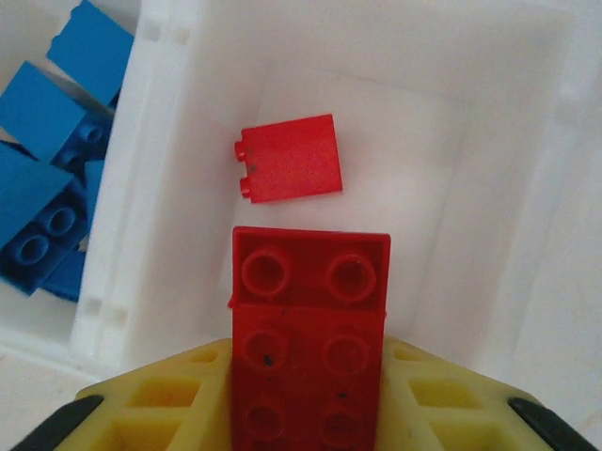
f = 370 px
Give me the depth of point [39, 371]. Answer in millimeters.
Approx. 209 millimeters
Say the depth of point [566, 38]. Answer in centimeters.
Approx. 9.7 centimeters
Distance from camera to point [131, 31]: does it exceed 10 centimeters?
Yes
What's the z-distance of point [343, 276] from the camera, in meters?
Approx. 0.077 meters
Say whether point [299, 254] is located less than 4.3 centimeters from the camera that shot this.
No
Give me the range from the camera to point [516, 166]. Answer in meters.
Approx. 0.104 meters
